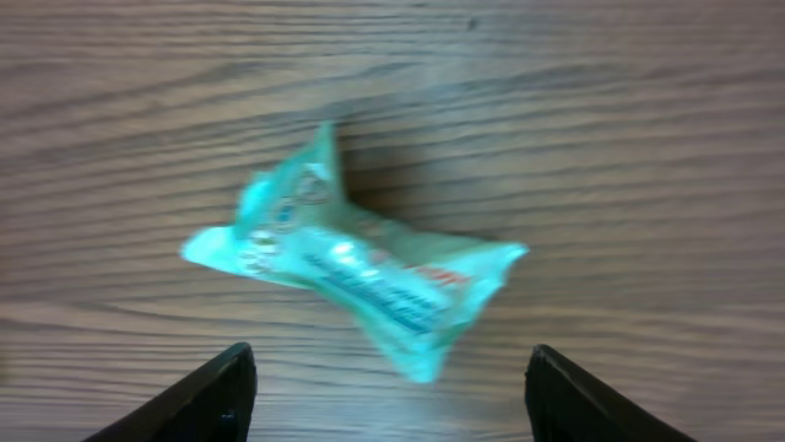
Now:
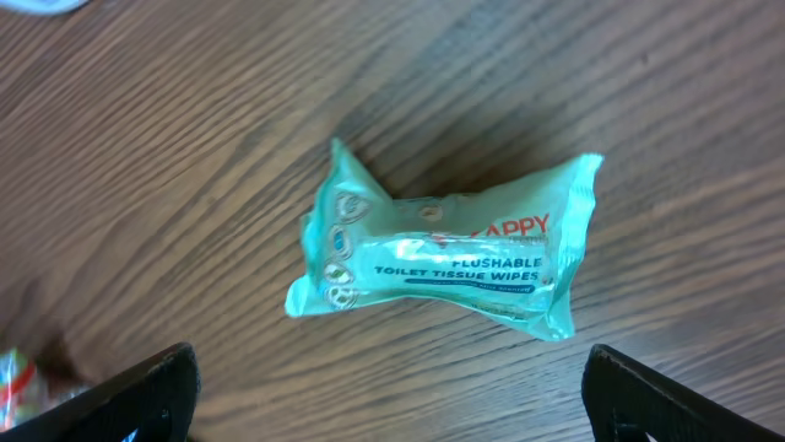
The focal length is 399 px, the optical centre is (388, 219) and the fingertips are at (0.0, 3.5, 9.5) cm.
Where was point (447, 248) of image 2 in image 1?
[378, 267]
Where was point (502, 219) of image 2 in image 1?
[434, 264]
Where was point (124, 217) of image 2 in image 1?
[34, 64]
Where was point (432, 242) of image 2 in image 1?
[369, 256]
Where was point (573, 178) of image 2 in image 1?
[501, 258]
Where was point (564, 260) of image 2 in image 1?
[457, 319]
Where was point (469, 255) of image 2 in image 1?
[391, 281]
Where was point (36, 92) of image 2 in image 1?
out of view
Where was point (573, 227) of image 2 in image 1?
[477, 295]
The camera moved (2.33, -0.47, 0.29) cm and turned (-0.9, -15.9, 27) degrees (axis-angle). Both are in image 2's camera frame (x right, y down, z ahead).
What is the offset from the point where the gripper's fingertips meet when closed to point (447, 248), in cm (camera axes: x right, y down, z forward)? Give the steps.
Match in image 1: (378, 267)
Lens distortion: small
With the camera's turn undone = (378, 267) rotated by (0.9, 15.9, -27) degrees = (509, 235)
Parallax in x = 509 - 447 = 62 px
Pixels from centre = 509 - 388 = 121 px
Depth = (focal length * move right - pixels from centre * move ahead) / parallax = (399 * 2.33 - 121 * 0.29) / 62 = (929.67 - 35.09) / 62 = 894.58 / 62 = 14.4 cm
Right of the camera = (x - centre x) * depth / focal length = (447 - 388) * 14.4 / 399 = 2.1 cm
Down from the camera = (y - centre y) * depth / focal length = (248 - 219) * 14.4 / 399 = 1.0 cm
From the fingertips = (right, down, depth) - fingertips = (2.1, 1.0, 14.4) - (0.0, 3.5, 9.5) = (2.1, -2.5, 4.9) cm
Would closing now pinch that exact spot? no
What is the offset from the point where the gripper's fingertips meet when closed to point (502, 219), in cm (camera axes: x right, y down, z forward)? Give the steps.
Match in image 1: (434, 264)
Lens distortion: small
With the camera's turn undone = (434, 264) rotated by (0.9, 15.9, -27) degrees = (564, 206)
Parallax in x = 564 - 502 = 62 px
Pixels from centre = 564 - 388 = 176 px
Depth = (focal length * move right - pixels from centre * move ahead) / parallax = (399 * 2.33 - 176 * 0.29) / 62 = (929.67 - 51.04) / 62 = 878.63 / 62 = 14.2 cm
Right of the camera = (x - centre x) * depth / focal length = (502 - 388) * 14.2 / 399 = 4.1 cm
Down from the camera = (y - centre y) * depth / focal length = (219 - 219) * 14.2 / 399 = 0.0 cm
From the fingertips = (right, down, depth) - fingertips = (4.1, 0.0, 14.2) - (0.0, 3.5, 9.5) = (4.1, -3.5, 4.7) cm
Would closing now pinch that exact spot? no
